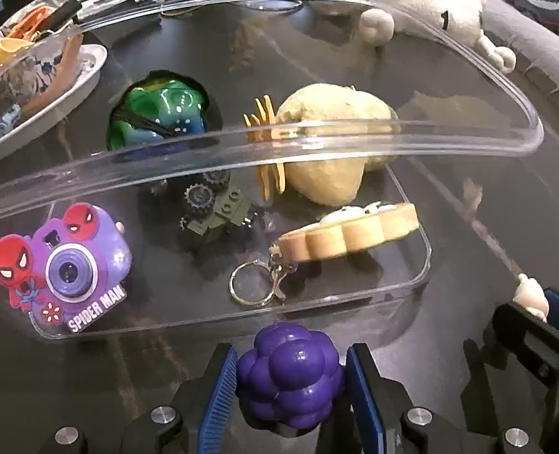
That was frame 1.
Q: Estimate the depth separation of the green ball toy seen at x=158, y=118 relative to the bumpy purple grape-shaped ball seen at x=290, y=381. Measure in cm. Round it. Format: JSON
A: {"result_cm": 5}
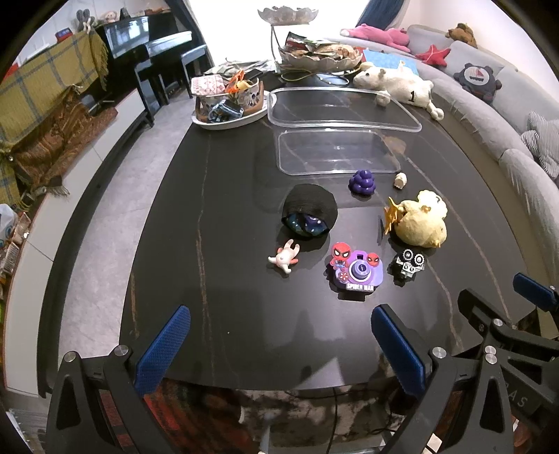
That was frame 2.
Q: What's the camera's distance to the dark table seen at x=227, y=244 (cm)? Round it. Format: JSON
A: {"result_cm": 30}
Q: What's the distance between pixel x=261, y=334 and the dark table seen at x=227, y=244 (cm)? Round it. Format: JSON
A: {"result_cm": 13}
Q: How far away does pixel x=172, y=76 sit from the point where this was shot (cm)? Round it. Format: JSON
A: {"result_cm": 169}
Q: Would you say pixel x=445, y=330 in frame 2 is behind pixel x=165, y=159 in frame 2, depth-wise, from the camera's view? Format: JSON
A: {"result": false}
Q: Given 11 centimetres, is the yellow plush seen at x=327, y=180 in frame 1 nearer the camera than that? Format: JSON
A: {"result": false}
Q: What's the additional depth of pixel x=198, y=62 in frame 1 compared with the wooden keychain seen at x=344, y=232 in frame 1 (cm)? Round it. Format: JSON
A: {"result_cm": 20}
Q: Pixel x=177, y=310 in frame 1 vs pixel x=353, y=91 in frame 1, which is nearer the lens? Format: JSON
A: {"result": "pixel x=177, y=310 in frame 1"}
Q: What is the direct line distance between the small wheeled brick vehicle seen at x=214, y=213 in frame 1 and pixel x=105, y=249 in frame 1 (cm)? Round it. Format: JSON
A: {"result_cm": 5}
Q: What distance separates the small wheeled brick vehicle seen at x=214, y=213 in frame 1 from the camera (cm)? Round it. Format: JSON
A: {"result_cm": 15}
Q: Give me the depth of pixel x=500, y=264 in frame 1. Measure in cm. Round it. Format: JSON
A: {"result_cm": 16}
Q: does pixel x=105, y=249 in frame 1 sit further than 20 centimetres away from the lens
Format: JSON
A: {"result": false}
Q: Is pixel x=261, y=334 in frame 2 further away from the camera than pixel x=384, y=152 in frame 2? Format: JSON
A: {"result": false}
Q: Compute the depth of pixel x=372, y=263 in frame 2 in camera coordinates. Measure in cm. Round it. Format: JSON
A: {"result_cm": 24}
